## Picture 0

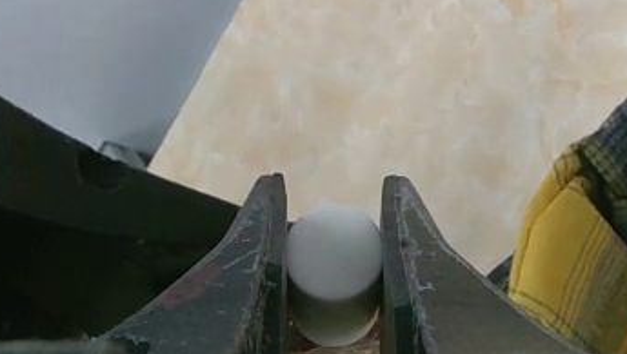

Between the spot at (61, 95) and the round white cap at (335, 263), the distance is 52.7 cm.
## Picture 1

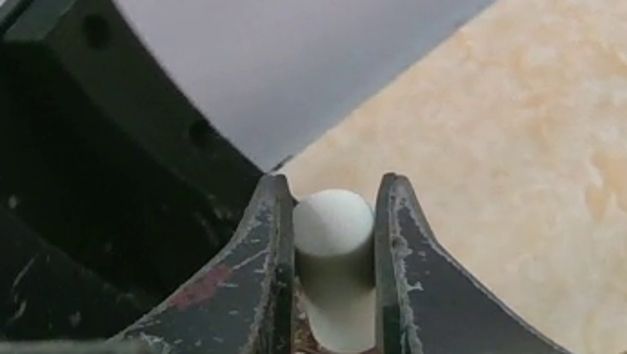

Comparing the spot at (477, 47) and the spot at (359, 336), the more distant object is the spot at (477, 47).
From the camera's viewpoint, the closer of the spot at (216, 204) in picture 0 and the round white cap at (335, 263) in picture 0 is the round white cap at (335, 263) in picture 0.
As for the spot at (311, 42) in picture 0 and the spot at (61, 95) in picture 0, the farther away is the spot at (61, 95) in picture 0.
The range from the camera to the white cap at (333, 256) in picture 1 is 13.0 cm.
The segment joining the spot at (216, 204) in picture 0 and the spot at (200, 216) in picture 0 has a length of 0.6 cm.
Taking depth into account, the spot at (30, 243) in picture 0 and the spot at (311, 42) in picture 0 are 37.4 cm apart.
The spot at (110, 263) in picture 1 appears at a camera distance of 17.3 cm.
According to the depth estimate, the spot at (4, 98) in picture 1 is 15.1 cm from the camera.
